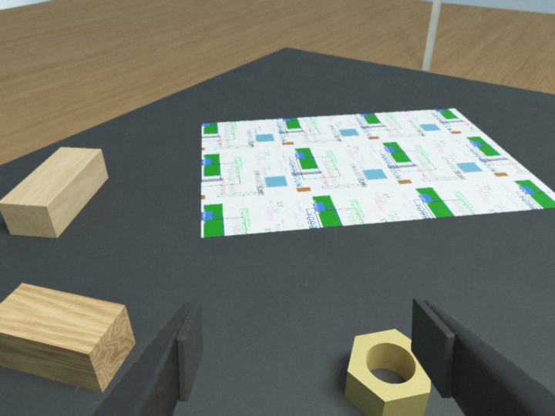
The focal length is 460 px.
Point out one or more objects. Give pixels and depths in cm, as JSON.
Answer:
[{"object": "nut", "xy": [380, 393], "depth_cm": 21.3}, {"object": "block", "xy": [64, 336], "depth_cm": 23.0}]

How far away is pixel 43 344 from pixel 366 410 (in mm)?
161

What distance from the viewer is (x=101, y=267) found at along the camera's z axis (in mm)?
318

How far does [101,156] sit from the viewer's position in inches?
15.90

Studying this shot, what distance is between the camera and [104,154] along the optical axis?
45.8 centimetres

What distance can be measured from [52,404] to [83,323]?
42mm

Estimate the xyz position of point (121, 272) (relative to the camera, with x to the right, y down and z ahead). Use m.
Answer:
(-0.106, 0.044, 0.314)

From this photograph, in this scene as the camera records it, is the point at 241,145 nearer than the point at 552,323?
No

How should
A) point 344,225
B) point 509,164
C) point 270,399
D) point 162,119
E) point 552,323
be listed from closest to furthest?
point 270,399 < point 552,323 < point 344,225 < point 509,164 < point 162,119

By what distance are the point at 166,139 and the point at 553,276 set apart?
1.206ft

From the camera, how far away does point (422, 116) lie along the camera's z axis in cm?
53.0

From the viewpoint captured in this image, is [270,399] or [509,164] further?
[509,164]

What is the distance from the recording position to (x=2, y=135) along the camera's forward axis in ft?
6.309

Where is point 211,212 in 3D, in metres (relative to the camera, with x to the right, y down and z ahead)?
(-0.053, 0.003, 0.372)

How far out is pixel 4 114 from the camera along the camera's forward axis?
2.108m

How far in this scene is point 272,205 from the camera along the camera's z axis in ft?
1.247

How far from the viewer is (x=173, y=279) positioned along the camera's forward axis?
30.8cm

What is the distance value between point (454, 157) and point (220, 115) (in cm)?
26.1
